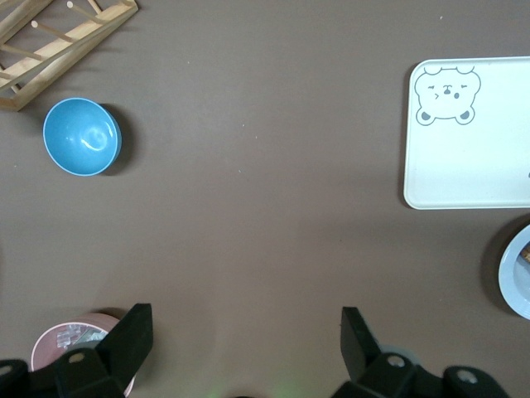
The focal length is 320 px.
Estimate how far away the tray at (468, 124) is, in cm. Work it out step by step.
Actual size ≈ 26.8 cm
Edge pixels: (467, 59), (467, 207)
Apparent size = 207 - 59 = 148 px
Distance from the camera = focal length * actual size / apparent size = 320 * 26.8 / 148 = 57.9 cm
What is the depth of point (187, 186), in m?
0.622
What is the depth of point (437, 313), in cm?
65.4
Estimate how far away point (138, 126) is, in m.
0.604
